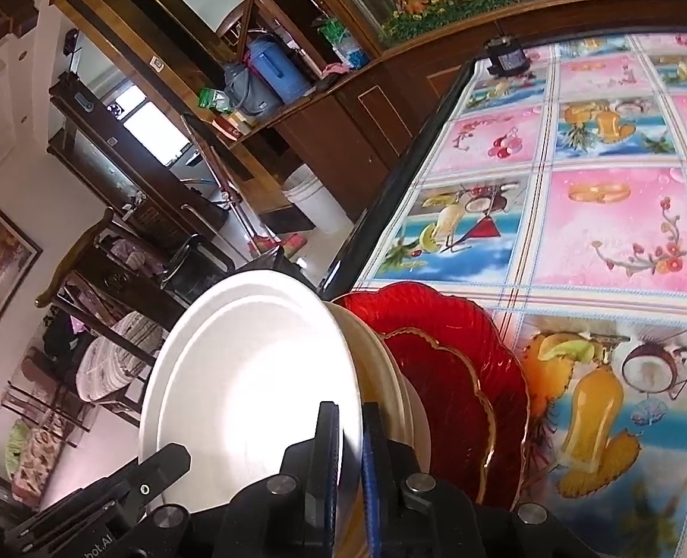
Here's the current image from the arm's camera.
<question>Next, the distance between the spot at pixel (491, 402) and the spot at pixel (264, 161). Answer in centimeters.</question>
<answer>roughly 211.3 cm</answer>
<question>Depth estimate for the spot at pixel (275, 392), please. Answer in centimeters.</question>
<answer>roughly 17.1 cm</answer>
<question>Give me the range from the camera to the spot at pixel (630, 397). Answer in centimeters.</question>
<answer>roughly 13.6 cm</answer>
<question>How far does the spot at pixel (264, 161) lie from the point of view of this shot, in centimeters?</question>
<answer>roughly 205.5 cm</answer>
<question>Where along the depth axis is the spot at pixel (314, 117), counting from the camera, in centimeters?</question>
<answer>roughly 149.5 cm</answer>
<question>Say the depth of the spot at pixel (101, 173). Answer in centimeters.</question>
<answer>roughly 381.3 cm</answer>
